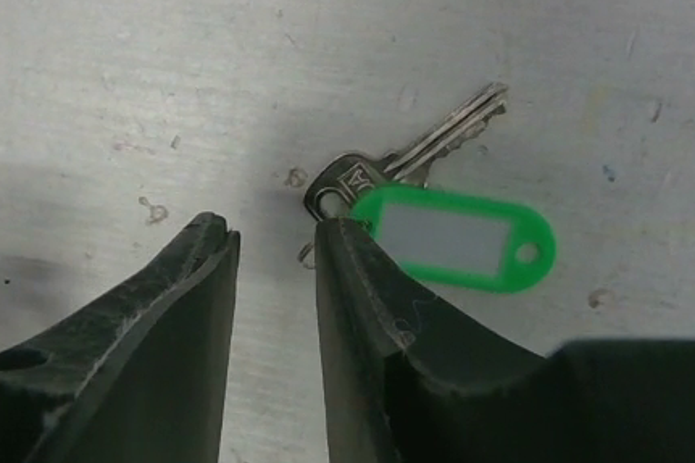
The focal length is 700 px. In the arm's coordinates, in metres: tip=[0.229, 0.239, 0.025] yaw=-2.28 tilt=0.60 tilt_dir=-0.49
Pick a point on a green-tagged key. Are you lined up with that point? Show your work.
Green-tagged key: pixel (474, 242)
Spot straight below the gripper: (287, 188)
Gap right in the image ≈ 0.045 m
Gap up in the image ≈ -0.010 m
Image right, in the arm's axes = (cos(yaw), sin(yaw)) = (cos(-2.28), sin(-2.28)) = (-0.651, -0.759)
Image up, in the arm's axes = (-sin(yaw), cos(yaw)) = (0.759, -0.651)
Move = gap right × image right + gap up × image up = 0.045 × (-0.651, -0.759) + (-0.010) × (0.759, -0.651) = (-0.037, -0.028) m
Goal = tip + move = (0.229, 0.239) + (-0.037, -0.028) = (0.192, 0.211) m
Distance to move = √((-0.037)² + (-0.028)²) = 0.046 m
Lined up (within 0.02 m)? 0.046 ≥ 0.02, so no
